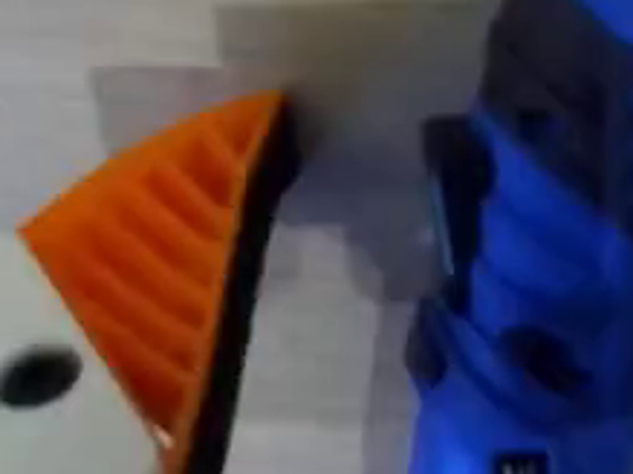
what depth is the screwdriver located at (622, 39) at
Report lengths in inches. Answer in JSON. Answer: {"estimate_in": 6.1}
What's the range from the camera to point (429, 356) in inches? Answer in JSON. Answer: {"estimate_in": 8.3}
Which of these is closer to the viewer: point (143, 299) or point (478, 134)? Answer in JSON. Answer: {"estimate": "point (143, 299)"}
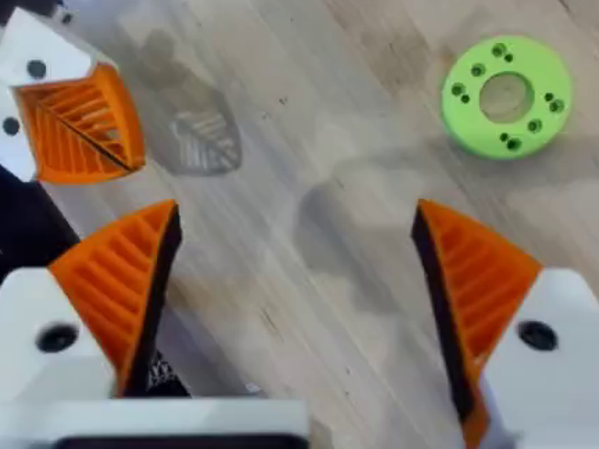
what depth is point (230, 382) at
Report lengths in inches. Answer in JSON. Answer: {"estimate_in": 19.0}
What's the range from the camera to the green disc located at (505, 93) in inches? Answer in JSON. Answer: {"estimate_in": 15.5}
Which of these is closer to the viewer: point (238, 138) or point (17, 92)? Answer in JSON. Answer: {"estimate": "point (17, 92)"}
